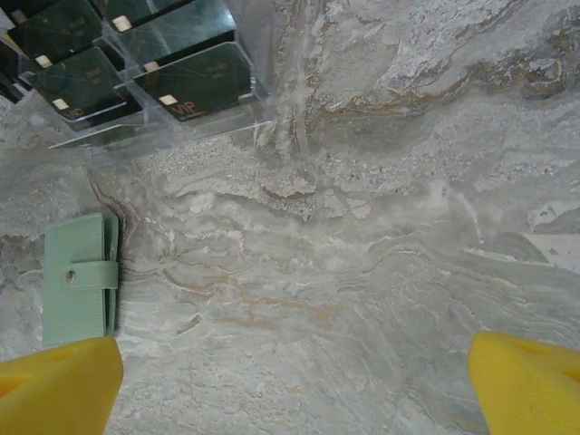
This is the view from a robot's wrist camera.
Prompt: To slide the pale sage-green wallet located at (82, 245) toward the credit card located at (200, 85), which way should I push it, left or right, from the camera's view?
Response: Right.

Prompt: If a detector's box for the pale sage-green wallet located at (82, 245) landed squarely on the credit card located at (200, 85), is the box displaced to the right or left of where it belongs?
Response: Right.

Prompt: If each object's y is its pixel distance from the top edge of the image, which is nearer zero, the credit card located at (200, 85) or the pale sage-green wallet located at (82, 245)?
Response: The credit card.

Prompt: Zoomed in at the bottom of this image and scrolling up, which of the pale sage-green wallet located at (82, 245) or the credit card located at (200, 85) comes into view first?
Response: The pale sage-green wallet.

